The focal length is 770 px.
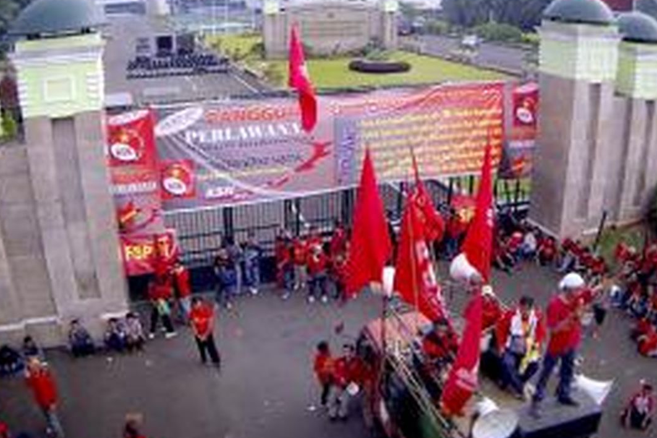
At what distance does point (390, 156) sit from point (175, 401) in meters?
8.22

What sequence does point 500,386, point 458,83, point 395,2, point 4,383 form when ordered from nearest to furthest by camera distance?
point 500,386, point 4,383, point 458,83, point 395,2

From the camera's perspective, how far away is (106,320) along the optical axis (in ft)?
56.6

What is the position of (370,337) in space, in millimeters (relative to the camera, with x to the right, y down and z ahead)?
(726, 2042, 13359)

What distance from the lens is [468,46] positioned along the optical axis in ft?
222

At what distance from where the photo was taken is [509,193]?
2328 cm

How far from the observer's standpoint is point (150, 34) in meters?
68.1

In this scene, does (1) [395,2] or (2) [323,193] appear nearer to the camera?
(2) [323,193]

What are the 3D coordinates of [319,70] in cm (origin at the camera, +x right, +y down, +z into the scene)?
(-57, -981, 5115)

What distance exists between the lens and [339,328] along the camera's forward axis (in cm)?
1407

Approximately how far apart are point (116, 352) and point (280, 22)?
148ft

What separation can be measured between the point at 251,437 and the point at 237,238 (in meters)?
8.72

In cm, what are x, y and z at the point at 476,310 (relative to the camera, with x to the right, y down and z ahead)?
(179, 111, 933)

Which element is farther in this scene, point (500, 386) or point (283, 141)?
point (283, 141)

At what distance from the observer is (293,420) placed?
1453 centimetres

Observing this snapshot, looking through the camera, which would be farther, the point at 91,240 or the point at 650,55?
the point at 650,55

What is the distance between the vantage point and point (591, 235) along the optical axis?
21322mm

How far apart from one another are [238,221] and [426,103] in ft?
23.3

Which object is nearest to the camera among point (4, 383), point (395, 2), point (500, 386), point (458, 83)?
point (500, 386)

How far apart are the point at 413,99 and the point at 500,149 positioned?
3.18m

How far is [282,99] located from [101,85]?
4.55 meters

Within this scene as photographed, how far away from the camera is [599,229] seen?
21.2m

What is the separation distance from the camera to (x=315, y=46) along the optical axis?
59584mm
